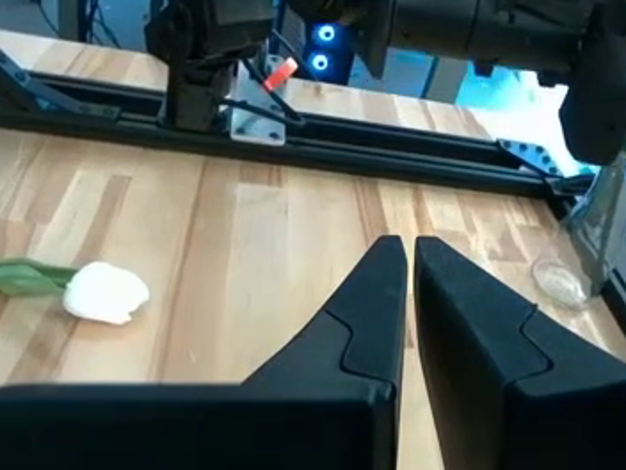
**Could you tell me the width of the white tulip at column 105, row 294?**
44 mm.

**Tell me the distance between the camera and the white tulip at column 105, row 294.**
355 mm.

